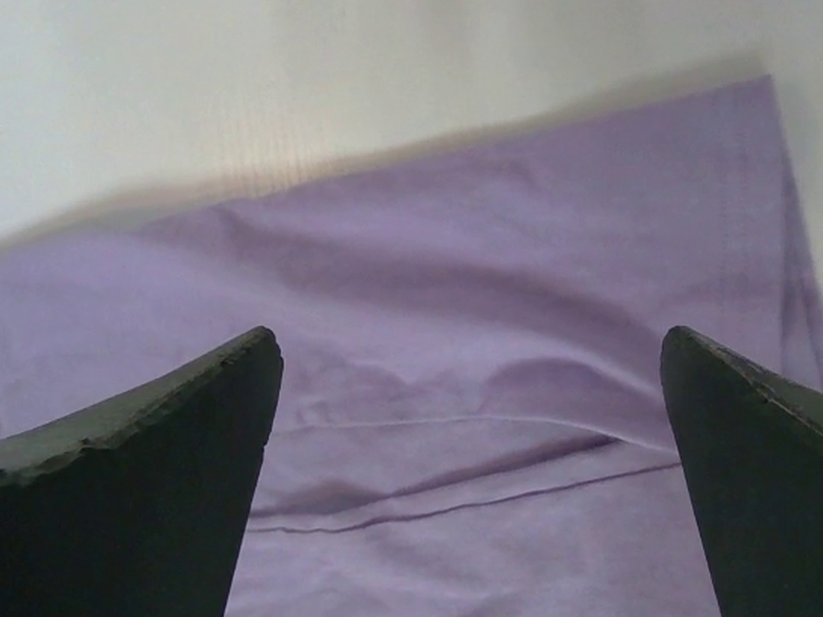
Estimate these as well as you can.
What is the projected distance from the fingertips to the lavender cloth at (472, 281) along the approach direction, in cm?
7.8 cm from the fingertips.
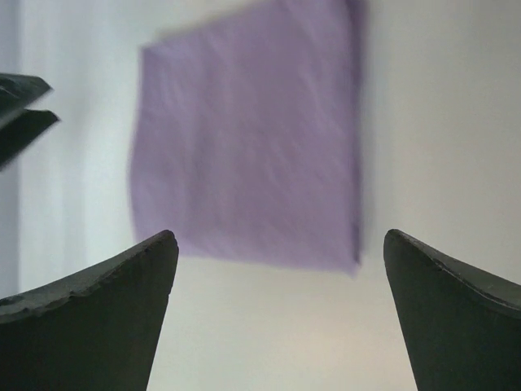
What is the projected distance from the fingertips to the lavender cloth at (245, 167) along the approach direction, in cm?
15.6 cm from the fingertips.
